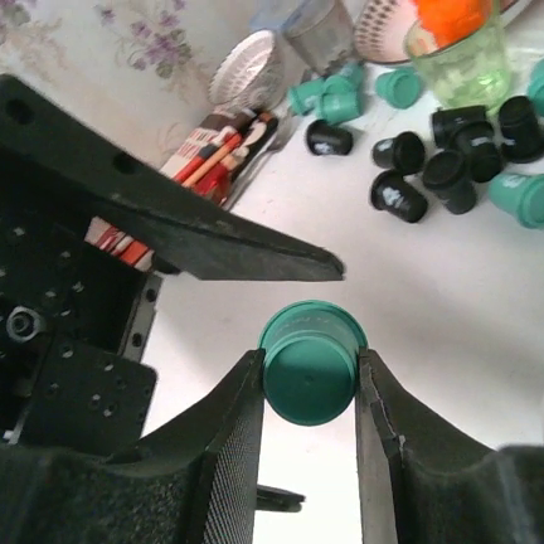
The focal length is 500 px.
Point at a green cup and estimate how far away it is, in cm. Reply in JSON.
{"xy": [311, 340], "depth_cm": 13.0}
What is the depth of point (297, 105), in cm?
56.0
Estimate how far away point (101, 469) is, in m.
0.040
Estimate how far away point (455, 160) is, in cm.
34.9
